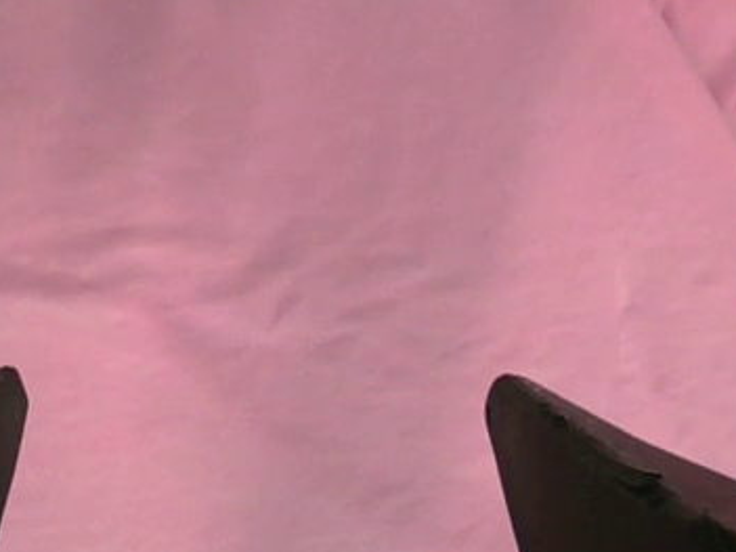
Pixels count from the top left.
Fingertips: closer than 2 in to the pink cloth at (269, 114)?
no

